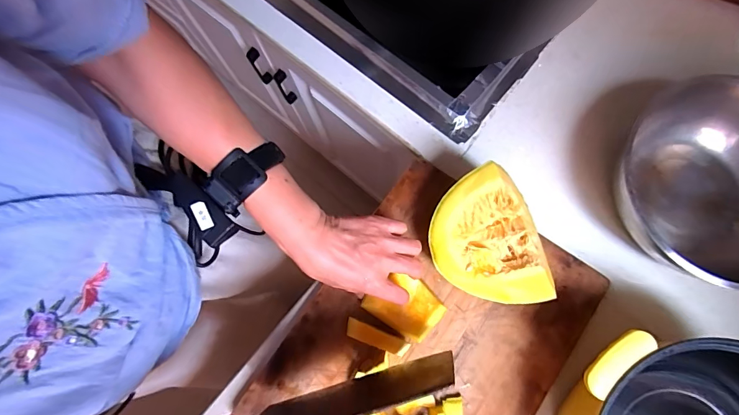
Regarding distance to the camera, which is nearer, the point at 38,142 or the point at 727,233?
the point at 38,142

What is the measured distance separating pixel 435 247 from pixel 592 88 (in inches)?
12.80

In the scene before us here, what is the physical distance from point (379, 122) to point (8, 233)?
416 millimetres

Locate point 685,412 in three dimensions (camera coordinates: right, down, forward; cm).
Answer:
(56.5, 36.8, 69.8)

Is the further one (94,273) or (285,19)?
(285,19)

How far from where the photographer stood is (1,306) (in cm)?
20.0

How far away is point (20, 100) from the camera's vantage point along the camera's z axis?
0.587ft

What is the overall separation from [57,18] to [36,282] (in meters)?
0.135

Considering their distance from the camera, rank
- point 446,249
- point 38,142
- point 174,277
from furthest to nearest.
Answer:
point 446,249 → point 174,277 → point 38,142

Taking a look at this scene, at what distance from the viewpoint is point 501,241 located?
16.61 inches

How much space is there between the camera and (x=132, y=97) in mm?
310

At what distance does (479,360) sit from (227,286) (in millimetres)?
327

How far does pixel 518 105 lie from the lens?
52.9cm

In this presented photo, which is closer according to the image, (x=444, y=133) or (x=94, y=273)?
(x=94, y=273)

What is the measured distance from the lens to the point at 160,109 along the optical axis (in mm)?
314

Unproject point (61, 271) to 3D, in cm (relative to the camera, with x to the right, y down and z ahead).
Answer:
(-16.4, 3.4, 22.1)

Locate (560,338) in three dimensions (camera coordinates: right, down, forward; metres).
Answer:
(0.217, 0.149, 0.446)

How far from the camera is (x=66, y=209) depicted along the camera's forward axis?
0.690ft

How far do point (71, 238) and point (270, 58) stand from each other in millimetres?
577

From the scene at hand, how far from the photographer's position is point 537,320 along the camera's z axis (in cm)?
45.3

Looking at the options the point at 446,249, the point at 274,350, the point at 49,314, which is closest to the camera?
the point at 49,314

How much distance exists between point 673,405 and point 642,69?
23.91 inches

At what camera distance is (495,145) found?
1.700ft
